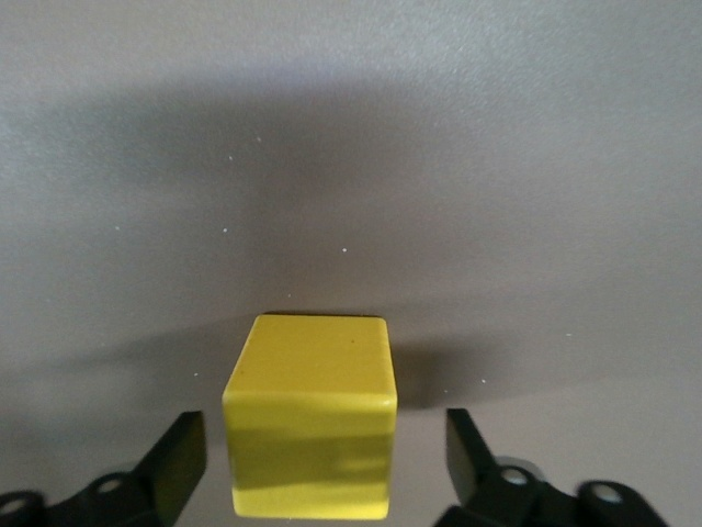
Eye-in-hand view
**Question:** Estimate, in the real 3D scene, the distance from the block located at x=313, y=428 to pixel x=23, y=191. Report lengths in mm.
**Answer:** 134 millimetres.

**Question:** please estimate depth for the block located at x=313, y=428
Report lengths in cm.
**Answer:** 13.1 centimetres.

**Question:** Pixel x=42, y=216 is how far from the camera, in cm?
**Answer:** 15.5 centimetres.

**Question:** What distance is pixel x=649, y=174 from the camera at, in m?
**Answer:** 0.150 metres.

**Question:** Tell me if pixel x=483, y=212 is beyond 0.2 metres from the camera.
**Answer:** No.

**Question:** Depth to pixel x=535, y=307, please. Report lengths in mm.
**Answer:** 169 millimetres.

